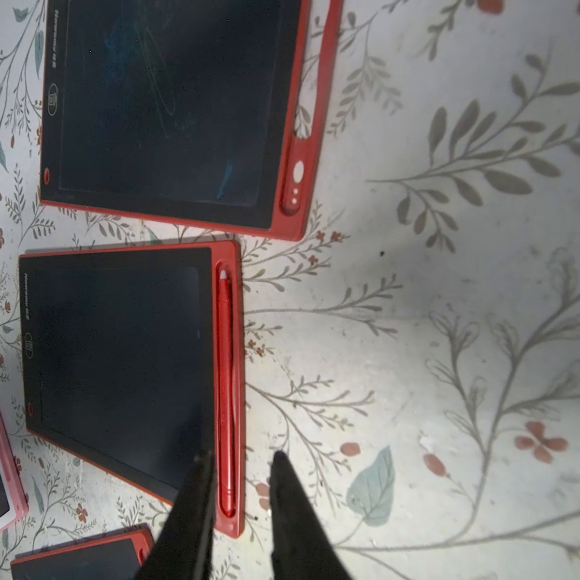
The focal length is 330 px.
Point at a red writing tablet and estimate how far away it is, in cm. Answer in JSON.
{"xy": [131, 317], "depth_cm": 20.6}
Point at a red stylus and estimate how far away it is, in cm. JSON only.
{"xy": [224, 300], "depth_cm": 16.4}
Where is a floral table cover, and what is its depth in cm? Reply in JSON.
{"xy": [485, 321], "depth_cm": 11.0}
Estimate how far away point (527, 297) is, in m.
0.104
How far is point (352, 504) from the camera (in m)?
0.138
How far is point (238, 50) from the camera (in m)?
0.153
